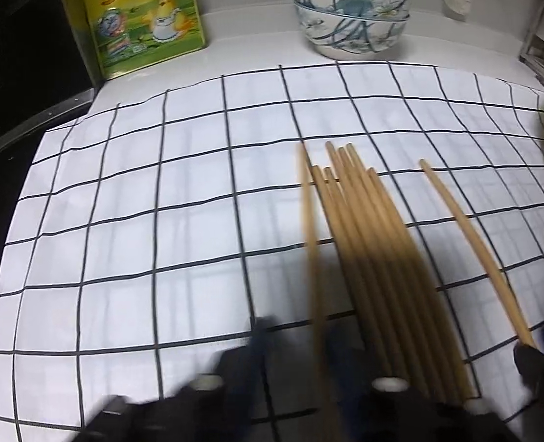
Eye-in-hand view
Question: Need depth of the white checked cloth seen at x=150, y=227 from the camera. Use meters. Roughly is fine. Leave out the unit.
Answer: 0.16

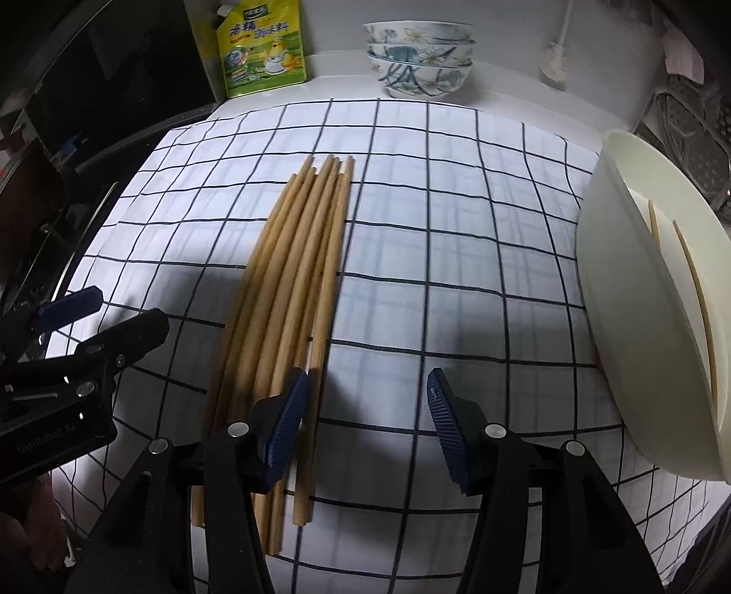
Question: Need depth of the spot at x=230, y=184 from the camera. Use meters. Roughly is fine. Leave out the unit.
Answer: 0.19

